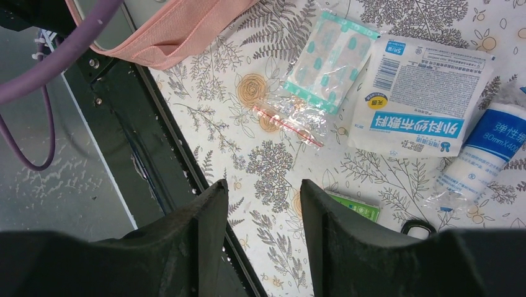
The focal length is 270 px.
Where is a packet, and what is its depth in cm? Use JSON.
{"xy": [426, 80], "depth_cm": 23.9}
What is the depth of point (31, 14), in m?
0.328
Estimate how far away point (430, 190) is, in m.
0.260
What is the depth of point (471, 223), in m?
0.250
